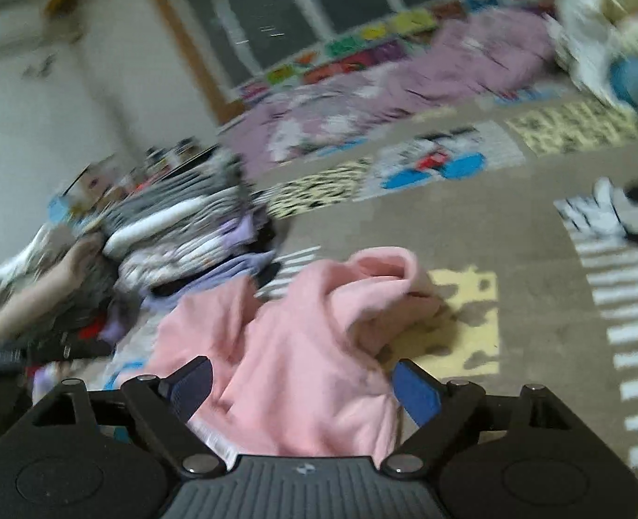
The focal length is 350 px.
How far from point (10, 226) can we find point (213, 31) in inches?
58.59

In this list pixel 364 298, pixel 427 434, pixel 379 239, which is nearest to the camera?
pixel 427 434

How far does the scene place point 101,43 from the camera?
5.485 ft

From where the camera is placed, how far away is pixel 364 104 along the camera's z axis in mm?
1206

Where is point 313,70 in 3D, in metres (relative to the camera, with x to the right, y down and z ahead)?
(-0.018, -0.900, 1.483)

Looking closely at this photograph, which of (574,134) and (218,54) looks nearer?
(574,134)

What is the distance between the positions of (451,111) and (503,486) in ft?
3.55

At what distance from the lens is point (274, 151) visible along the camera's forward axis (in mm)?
1370

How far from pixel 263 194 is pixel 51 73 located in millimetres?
1973

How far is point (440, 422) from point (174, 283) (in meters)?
0.53

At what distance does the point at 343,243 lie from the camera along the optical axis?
453mm

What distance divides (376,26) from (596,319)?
153.1 centimetres

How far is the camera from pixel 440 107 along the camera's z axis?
1.05 metres

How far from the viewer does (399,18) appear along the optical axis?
121.9cm

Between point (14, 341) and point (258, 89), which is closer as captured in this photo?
point (14, 341)

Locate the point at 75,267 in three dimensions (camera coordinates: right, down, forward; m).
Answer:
(-0.389, 0.007, 0.459)

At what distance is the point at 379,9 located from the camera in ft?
4.07

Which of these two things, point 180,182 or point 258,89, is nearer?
point 180,182

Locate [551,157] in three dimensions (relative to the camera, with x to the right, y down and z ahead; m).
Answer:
(0.337, -0.152, 0.407)

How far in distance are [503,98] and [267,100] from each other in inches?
42.56

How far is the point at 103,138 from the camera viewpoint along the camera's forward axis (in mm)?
1874

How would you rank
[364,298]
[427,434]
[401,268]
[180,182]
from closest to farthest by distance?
[427,434]
[364,298]
[401,268]
[180,182]

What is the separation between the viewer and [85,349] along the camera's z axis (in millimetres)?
476
